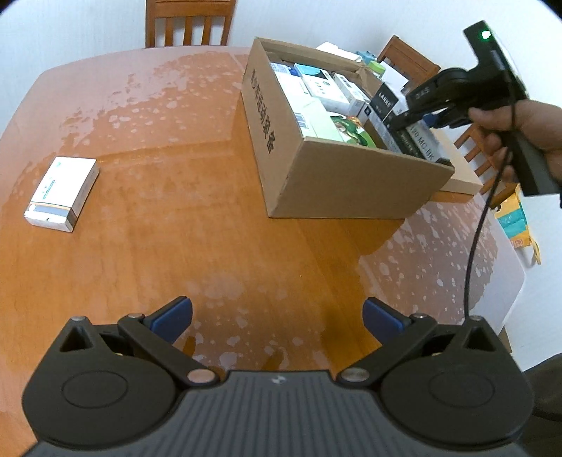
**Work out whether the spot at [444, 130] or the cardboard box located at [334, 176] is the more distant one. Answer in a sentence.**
Ranking the spot at [444, 130] and the cardboard box located at [334, 176] by depth, the farther comes out as the spot at [444, 130].

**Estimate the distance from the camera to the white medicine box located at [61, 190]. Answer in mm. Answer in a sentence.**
From the lens, the white medicine box located at [61, 190] is about 196mm away.

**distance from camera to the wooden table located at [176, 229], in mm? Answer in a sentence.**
Seen from the camera, the wooden table located at [176, 229] lies at a depth of 240mm.

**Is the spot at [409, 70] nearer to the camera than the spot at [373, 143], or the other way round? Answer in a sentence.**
Of the spot at [373, 143] and the spot at [409, 70], nearest the camera position is the spot at [373, 143].

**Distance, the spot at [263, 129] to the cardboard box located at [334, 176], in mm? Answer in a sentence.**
From the spot at [263, 129] to the cardboard box located at [334, 176] it is 109mm.

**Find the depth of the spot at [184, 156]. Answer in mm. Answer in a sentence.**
The estimated depth of the spot at [184, 156] from the camera is 292mm.

